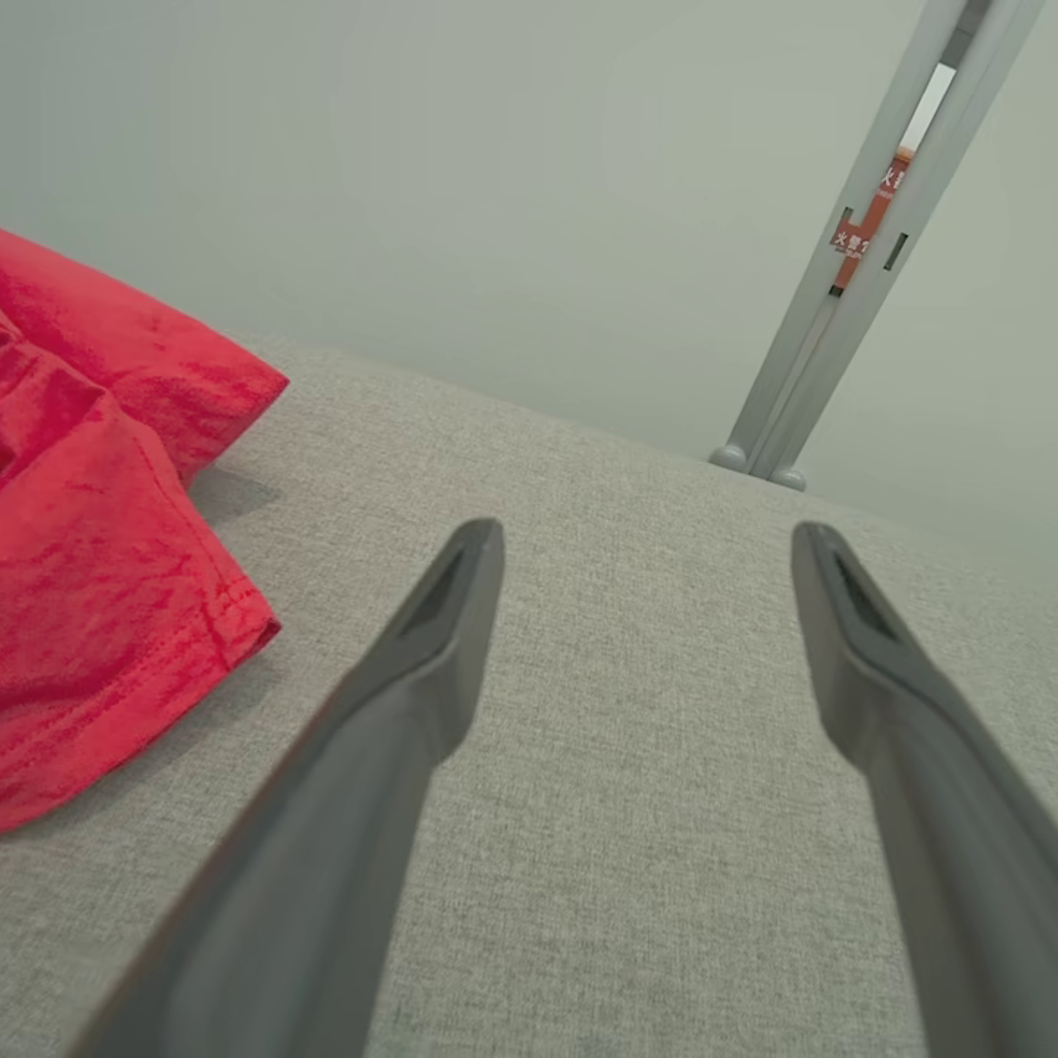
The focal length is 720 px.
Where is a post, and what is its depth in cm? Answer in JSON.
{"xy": [814, 369], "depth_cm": 71.9}
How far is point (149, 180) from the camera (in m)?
0.636
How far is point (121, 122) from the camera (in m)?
0.609
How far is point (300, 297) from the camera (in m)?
0.694
